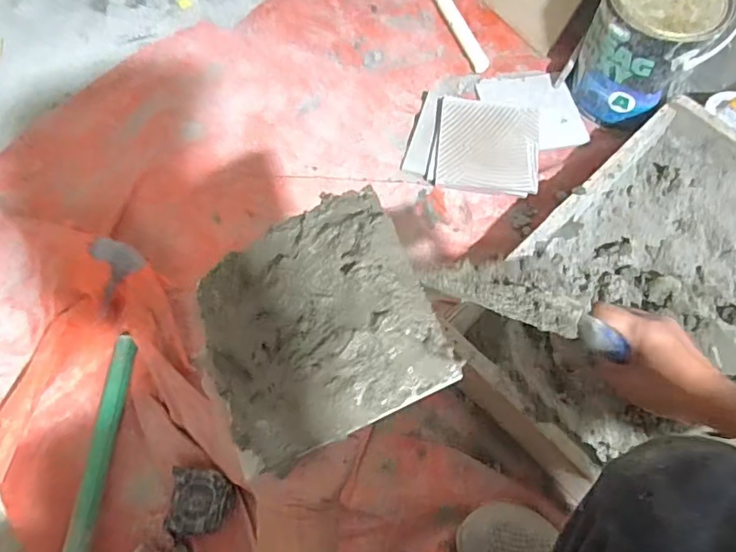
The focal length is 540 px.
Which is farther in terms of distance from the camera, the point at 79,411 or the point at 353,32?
the point at 353,32

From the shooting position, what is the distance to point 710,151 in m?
0.744

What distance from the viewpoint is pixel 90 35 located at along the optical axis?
94.2 centimetres

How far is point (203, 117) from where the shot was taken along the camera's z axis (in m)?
0.848

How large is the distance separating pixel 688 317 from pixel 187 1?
0.965 meters

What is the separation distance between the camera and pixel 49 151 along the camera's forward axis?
2.776ft

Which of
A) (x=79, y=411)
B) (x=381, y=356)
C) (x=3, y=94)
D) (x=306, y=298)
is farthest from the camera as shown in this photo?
(x=3, y=94)

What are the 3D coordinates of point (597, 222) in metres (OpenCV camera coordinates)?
(0.321, -0.075, 0.741)

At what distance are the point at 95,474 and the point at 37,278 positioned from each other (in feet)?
0.882

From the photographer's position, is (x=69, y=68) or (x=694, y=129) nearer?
(x=694, y=129)

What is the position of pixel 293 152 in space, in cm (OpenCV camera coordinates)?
(-11.3, -18.8, 82.6)

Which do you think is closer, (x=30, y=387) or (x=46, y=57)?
(x=30, y=387)

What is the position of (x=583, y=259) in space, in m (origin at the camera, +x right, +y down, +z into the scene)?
(0.292, -0.022, 0.718)

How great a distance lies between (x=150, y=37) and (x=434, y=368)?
2.878 ft

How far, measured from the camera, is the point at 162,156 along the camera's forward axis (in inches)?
32.38

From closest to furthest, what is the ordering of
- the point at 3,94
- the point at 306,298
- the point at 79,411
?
the point at 306,298 < the point at 79,411 < the point at 3,94

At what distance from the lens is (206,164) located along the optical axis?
0.816m

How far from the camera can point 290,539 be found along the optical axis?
345mm

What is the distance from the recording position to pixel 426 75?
880 mm

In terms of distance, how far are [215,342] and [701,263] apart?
0.662 meters

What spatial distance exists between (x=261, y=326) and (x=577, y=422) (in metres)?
0.447

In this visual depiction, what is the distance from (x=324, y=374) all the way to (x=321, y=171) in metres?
0.543

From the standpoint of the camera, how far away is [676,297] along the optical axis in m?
0.671
